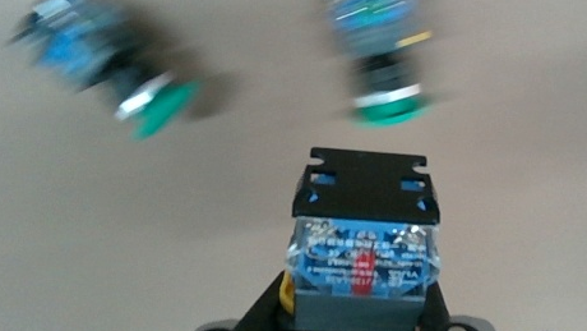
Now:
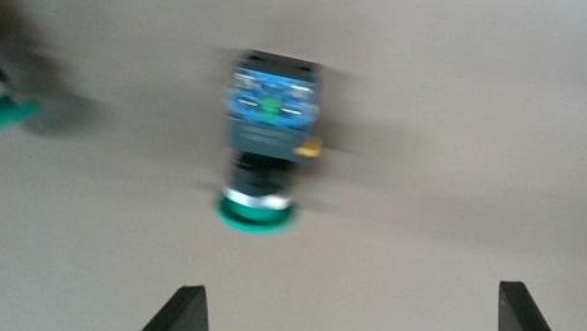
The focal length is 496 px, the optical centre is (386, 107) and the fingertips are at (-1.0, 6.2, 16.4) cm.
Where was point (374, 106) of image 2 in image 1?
out of view
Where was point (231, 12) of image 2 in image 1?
out of view
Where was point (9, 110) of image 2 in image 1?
[170, 100]
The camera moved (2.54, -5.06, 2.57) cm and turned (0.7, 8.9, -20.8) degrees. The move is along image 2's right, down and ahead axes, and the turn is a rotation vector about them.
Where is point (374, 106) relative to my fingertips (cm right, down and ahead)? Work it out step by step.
In image 1: out of view, so can't triangulate
Depth ≈ 24.2 cm
Right of the camera = (x − centre x) × depth ÷ focal length = (374 − 386) × 24.2 ÷ 496 = -0.6 cm
Down from the camera = (y − centre y) × depth ÷ focal length = (106 − 107) × 24.2 ÷ 496 = 0.0 cm
Offset = (right, down, depth) − fingertips = (-0.6, 0.0, 24.2) − (-1.0, 6.2, 16.4) = (0.4, -6.2, 7.8) cm
Between the fingers? no
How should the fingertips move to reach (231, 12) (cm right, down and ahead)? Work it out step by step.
In image 1: out of view, so can't triangulate
Depth ≈ 22.3 cm
Right of the camera = (x − centre x) × depth ÷ focal length = (231 − 386) × 22.3 ÷ 496 = -7.0 cm
Down from the camera = (y − centre y) × depth ÷ focal length = (12 − 107) × 22.3 ÷ 496 = -4.3 cm
Offset = (right, down, depth) − fingertips = (-7.0, -4.3, 22.3) − (-1.0, 6.2, 16.4) = (-6.0, -10.5, 5.9) cm
Between the fingers? no
